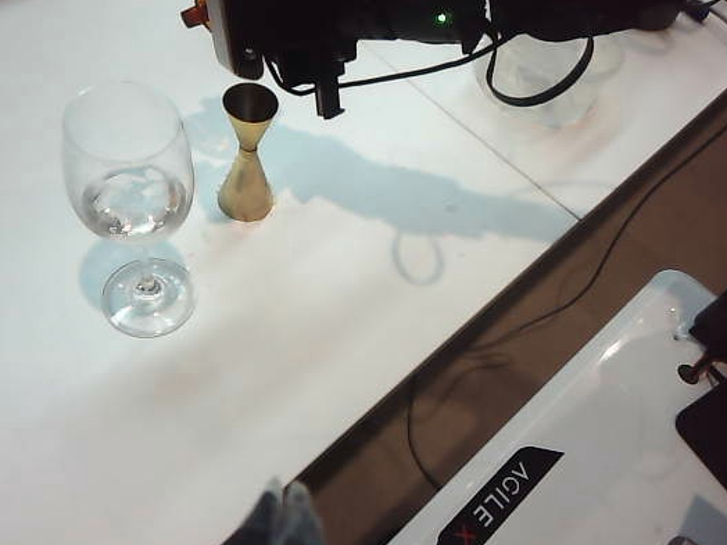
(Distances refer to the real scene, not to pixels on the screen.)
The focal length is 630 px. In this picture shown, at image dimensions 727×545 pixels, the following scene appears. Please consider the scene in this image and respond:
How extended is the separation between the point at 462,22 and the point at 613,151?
413 millimetres

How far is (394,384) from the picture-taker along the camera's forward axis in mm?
523

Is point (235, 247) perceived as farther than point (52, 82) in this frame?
No

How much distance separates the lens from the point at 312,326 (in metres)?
0.538

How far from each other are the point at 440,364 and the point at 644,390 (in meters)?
0.932

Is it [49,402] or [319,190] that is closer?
[49,402]

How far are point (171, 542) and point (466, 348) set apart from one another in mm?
1183

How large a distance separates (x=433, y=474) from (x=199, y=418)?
3.218 ft

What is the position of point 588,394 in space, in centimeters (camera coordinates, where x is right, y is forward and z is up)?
(20.2, 57.7, -11.0)

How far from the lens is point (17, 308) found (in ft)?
1.622

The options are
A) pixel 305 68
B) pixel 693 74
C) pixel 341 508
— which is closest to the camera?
pixel 305 68

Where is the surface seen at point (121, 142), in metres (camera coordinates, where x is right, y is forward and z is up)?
(-0.154, 0.396, 0.083)

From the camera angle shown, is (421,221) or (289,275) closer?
(289,275)

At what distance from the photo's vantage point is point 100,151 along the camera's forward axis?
0.389 metres

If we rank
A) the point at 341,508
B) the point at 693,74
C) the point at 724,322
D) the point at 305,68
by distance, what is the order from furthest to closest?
the point at 341,508
the point at 693,74
the point at 724,322
the point at 305,68

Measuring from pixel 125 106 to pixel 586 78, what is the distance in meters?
0.509

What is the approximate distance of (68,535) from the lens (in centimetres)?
41.9

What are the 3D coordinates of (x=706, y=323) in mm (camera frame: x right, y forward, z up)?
(332, 626, -50)

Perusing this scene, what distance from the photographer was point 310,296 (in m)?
0.553

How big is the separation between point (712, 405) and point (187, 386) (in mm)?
472

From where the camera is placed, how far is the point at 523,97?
0.712 metres

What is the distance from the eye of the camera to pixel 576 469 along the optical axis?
53.6cm

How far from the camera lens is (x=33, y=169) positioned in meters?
0.566
